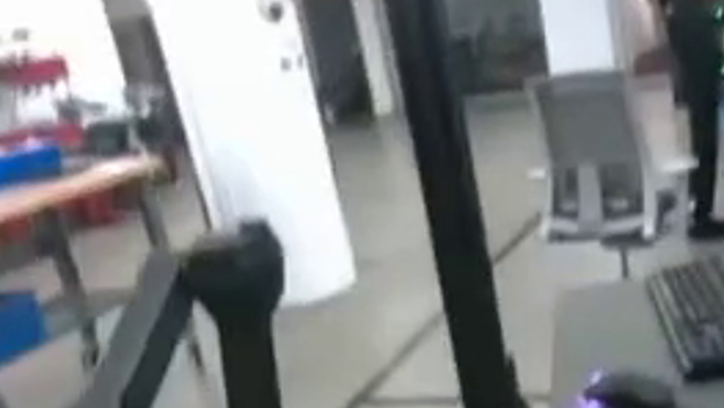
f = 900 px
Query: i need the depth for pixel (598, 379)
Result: 1.128 m
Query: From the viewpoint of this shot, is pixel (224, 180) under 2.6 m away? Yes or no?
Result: no
